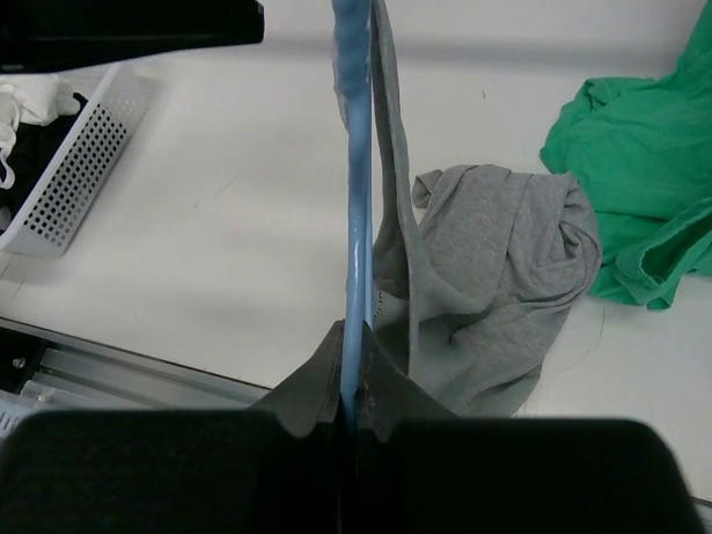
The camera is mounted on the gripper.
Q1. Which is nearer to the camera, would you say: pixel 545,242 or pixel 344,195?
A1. pixel 545,242

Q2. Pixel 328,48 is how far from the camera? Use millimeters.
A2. 676 millimetres

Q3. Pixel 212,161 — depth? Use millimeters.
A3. 630 millimetres

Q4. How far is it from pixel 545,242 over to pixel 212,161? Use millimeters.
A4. 446 millimetres

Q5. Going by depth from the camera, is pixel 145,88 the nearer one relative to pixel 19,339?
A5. no

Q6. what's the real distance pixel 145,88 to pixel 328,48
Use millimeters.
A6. 303 millimetres

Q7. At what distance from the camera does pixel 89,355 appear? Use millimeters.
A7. 542 millimetres

